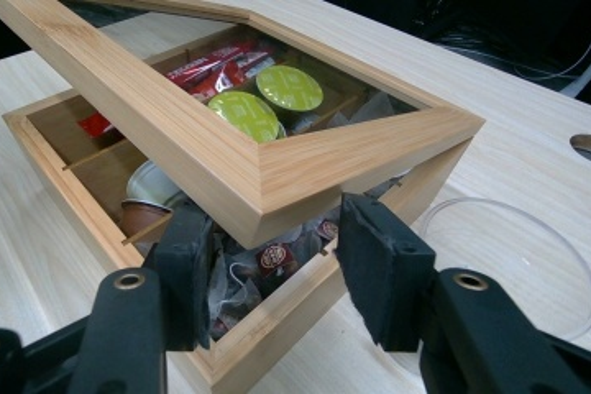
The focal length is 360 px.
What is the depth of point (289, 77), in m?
0.279
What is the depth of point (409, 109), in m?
0.250
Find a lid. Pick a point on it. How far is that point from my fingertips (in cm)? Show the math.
Where the fingertips would meet: pixel (273, 217), depth ~ 11.2 cm
Lid: pixel (288, 86), depth ~ 27.2 cm
Ahead = object depth - fingertip depth = 27.2 - 11.2 = 16.0 cm
Right of the fingertips ~ 2.4 cm
Down from the fingertips ~ -9.1 cm
Straight-line distance = sqrt(ahead**2 + right**2 + down**2) = sqrt(16.0**2 + 2.4**2 + (-9.1)**2) = 18.6 cm
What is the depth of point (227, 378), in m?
0.144
